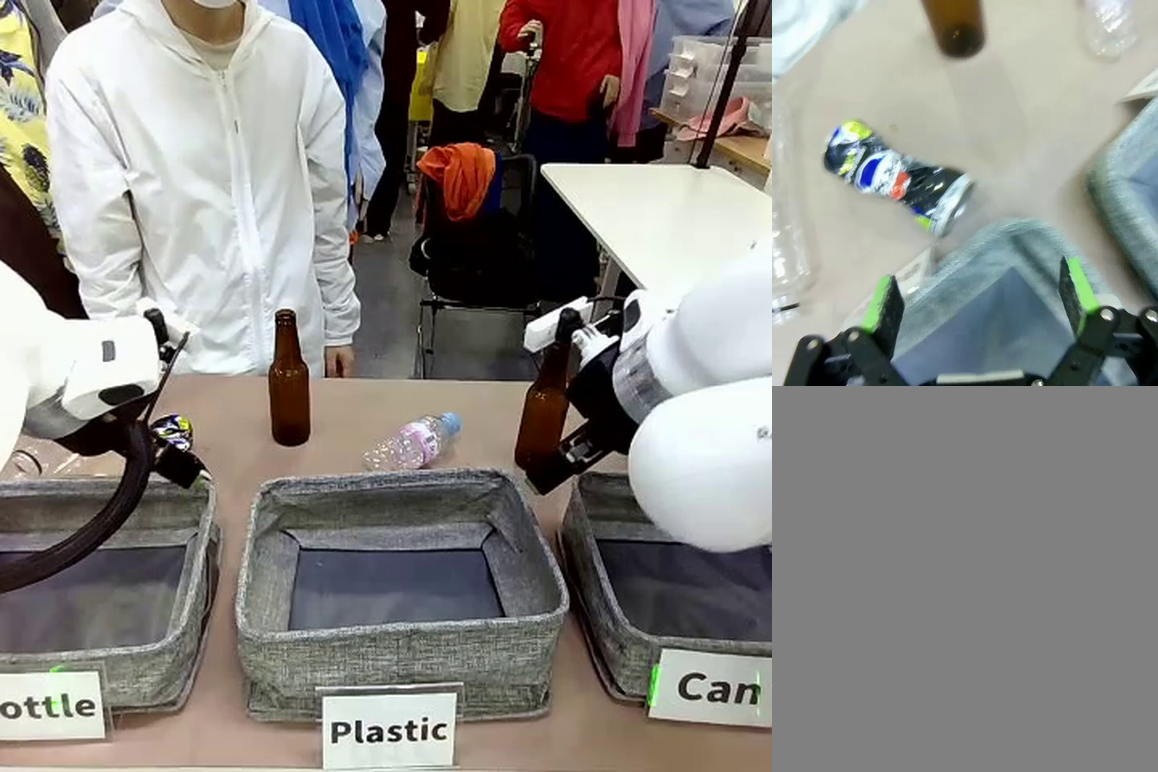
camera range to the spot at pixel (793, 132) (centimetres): 30.3
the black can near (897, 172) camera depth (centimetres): 23.0
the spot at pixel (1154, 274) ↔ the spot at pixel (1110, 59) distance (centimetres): 22.3
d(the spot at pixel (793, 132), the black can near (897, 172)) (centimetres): 17.8
